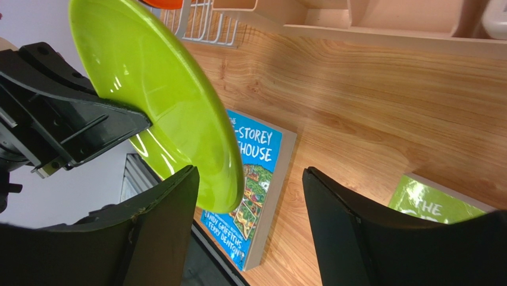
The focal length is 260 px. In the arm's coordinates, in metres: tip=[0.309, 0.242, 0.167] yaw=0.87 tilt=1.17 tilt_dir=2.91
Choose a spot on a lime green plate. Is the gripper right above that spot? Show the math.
Lime green plate: at (143, 70)
Spot straight below the gripper: (249, 171)
Gap right in the image ≈ -0.049 m
Gap up in the image ≈ 0.063 m
Image right, in the arm's axes = (cos(yaw), sin(yaw)) = (cos(0.87), sin(0.87)) = (0.645, 0.764)
Image up, in the arm's axes = (-sin(yaw), cos(yaw)) = (-0.764, 0.645)
Move = gap right × image right + gap up × image up = -0.049 × (0.645, 0.764) + 0.063 × (-0.764, 0.645) = (-0.080, 0.003) m
New position = tip + move = (0.309, 0.242) + (-0.080, 0.003) = (0.229, 0.245) m
Length of the move = √((-0.080)² + 0.003²) = 0.080 m
Lined up (within 0.02 m)? 0.080 ≥ 0.02, so no
